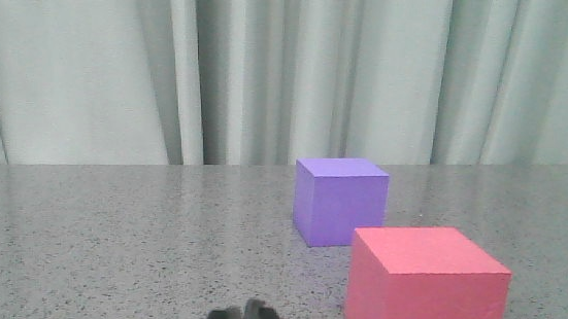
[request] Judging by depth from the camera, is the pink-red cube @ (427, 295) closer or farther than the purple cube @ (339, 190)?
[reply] closer
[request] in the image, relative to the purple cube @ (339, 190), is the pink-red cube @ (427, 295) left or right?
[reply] right
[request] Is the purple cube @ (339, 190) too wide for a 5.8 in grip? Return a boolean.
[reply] false
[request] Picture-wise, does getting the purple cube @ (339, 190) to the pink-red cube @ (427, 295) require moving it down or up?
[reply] down
